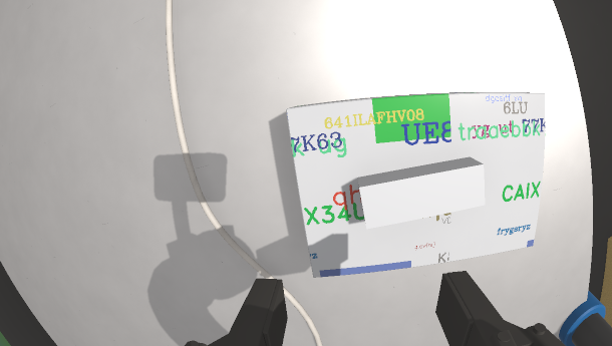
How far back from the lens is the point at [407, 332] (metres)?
0.301 metres.

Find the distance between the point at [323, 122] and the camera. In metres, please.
0.203 metres.

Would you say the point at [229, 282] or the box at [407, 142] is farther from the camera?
The point at [229, 282].

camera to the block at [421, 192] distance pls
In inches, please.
7.2 inches.

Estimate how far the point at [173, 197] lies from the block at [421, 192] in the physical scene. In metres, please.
0.235 metres.

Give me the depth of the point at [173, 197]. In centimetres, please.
28.4 centimetres.

